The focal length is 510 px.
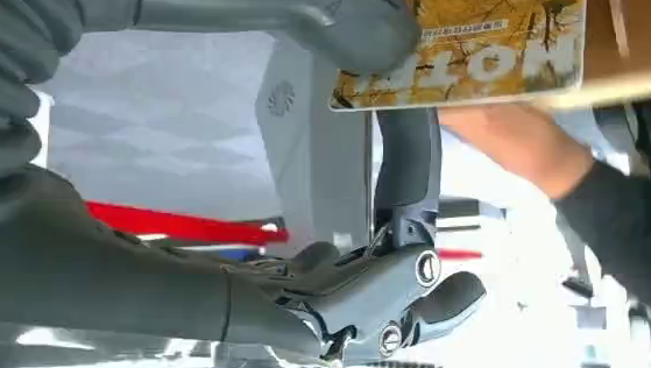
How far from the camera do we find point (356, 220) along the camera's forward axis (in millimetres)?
1226

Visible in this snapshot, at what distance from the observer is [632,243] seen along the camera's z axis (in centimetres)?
66.7

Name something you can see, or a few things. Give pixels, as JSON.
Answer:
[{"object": "yellow card", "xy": [483, 12]}]

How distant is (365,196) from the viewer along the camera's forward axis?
1283 mm

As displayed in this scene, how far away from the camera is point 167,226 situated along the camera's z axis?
106.5 cm

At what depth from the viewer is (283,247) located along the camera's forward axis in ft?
3.83

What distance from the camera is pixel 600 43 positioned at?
19.6 cm

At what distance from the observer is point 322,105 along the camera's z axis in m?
1.23

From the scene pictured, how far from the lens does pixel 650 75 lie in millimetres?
182
